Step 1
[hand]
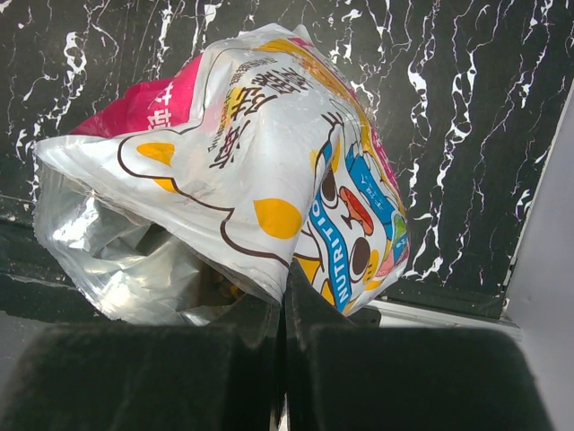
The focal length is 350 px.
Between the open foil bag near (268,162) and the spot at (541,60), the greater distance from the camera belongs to the spot at (541,60).
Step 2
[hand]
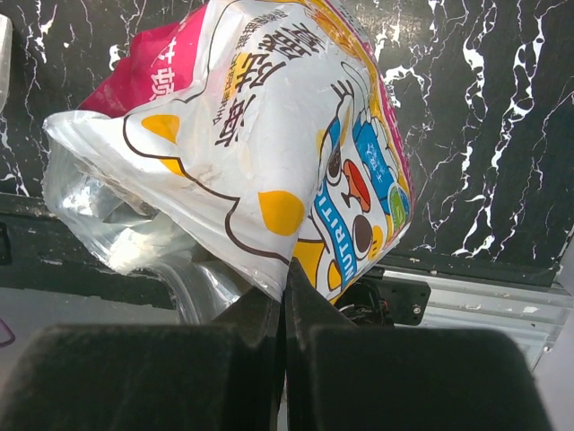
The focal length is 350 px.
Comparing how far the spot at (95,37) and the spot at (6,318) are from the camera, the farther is the spot at (6,318).
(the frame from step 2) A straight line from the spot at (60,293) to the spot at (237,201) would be 550 mm long.
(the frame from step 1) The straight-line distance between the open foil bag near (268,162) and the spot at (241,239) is 34 mm.
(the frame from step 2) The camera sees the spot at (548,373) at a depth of 501 mm.
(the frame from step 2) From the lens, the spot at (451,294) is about 487 mm away.
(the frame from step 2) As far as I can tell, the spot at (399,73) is 380 mm from the camera.
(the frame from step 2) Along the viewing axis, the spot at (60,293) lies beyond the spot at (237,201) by 420 mm.
